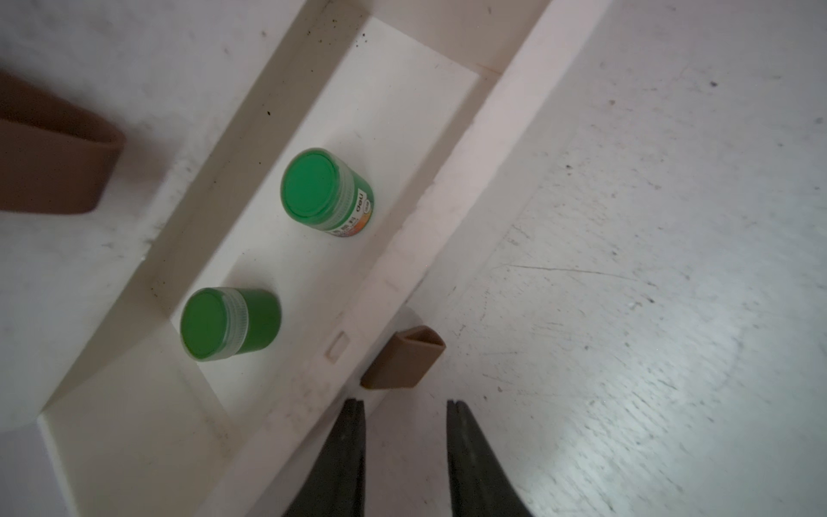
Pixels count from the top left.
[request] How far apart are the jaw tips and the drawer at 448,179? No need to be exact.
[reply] 3 inches
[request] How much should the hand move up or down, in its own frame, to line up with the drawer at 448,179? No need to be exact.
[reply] 3 inches up
